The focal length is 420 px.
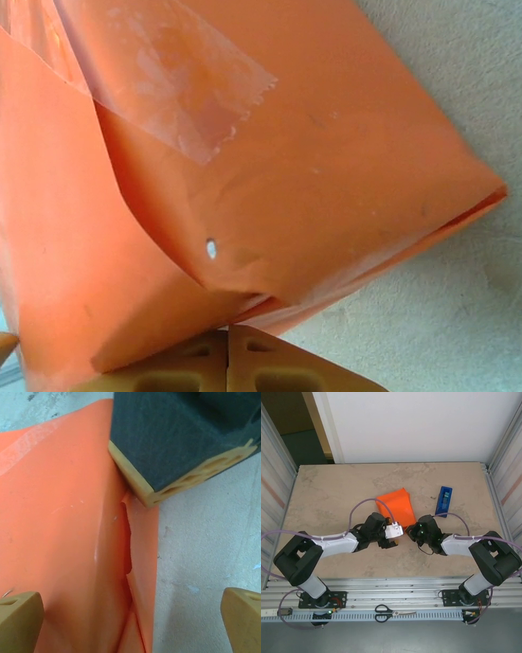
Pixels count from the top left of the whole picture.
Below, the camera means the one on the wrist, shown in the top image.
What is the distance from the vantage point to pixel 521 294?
88 millimetres

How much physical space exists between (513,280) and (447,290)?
0.01m

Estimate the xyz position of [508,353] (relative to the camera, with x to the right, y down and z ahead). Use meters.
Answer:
(0.052, 0.033, 0.092)

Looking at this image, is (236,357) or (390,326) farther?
(390,326)

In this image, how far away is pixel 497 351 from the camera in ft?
0.31

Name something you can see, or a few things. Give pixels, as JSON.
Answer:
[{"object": "clear tape strip", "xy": [156, 52]}]

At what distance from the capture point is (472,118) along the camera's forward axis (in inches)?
3.49

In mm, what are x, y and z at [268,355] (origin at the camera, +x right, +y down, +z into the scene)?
(1, 30, 78)

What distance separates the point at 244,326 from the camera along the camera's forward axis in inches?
3.59

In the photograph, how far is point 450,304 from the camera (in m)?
0.10

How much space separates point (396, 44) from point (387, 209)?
0.04 meters

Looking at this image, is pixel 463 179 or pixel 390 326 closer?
pixel 463 179

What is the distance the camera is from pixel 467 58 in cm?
8.7

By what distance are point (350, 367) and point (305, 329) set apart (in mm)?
19

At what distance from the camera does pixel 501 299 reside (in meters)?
0.09

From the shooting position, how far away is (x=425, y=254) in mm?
102

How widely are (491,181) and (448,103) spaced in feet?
0.06

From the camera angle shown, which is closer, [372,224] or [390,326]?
[372,224]
